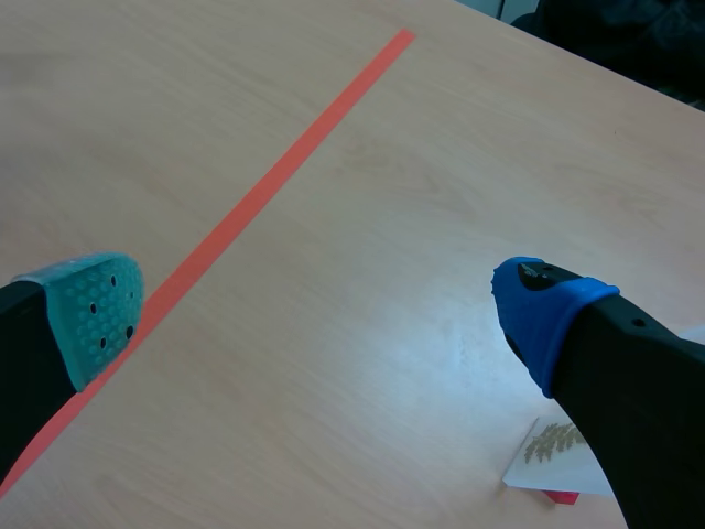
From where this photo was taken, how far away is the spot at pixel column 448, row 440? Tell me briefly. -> The camera is 31.1 centimeters from the spot at pixel column 448, row 440.
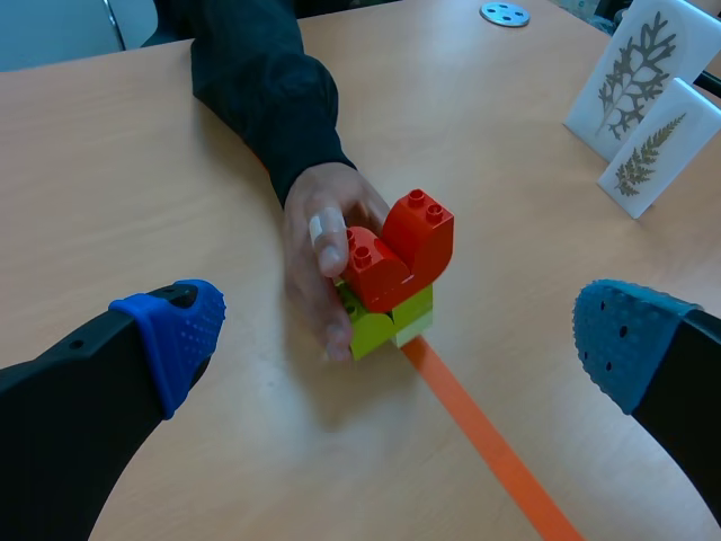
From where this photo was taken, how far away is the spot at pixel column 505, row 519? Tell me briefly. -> The camera is 25.3 centimeters from the spot at pixel column 505, row 519.
